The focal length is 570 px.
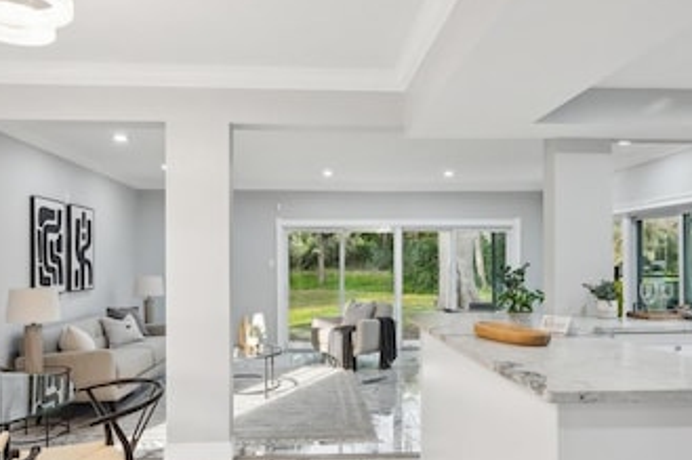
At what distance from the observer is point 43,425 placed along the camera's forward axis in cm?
460

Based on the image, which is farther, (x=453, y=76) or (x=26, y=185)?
(x=26, y=185)

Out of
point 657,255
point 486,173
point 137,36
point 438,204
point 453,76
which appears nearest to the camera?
point 453,76

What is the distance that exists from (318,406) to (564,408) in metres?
3.93

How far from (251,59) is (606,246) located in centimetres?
276

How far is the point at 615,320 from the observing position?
3.68 m

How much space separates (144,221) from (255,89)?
17.3 ft

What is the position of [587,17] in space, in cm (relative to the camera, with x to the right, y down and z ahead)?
(84, -73, 206)

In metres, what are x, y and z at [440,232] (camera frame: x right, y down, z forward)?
(1.46, 0.07, 8.79)

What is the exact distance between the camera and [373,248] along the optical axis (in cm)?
871

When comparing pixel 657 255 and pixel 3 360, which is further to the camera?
pixel 657 255

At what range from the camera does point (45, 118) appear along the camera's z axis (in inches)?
144

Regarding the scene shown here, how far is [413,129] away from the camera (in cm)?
373

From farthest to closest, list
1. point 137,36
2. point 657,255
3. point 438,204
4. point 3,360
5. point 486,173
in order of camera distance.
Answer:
point 438,204, point 486,173, point 657,255, point 3,360, point 137,36

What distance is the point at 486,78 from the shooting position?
8.95ft

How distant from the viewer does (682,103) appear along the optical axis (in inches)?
145

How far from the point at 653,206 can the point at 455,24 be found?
14.4 ft

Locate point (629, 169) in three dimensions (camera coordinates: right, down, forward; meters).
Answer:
(3.23, -0.66, 6.54)

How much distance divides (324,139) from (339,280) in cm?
352

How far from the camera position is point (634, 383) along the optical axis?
5.03 ft

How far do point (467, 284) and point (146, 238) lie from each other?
4.89 meters

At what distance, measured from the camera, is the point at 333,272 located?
8.66m

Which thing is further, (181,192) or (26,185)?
(26,185)
